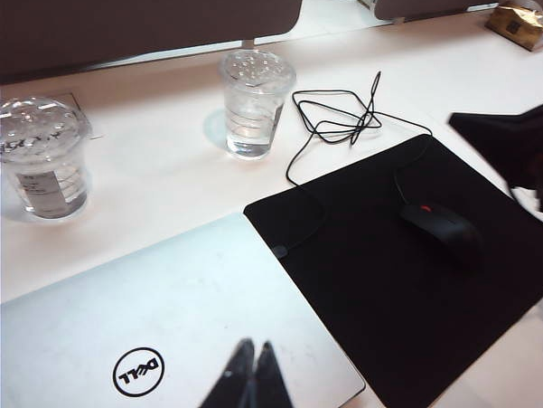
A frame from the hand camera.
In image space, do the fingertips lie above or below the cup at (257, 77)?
Below

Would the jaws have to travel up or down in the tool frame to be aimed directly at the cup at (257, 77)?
Down

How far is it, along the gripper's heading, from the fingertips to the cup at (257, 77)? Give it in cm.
43.8 centimetres

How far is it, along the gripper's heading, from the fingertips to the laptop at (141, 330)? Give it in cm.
19.5 centimetres

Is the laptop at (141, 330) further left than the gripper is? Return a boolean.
True

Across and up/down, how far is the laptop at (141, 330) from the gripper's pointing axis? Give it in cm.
13.1 centimetres left and 20.6 centimetres down

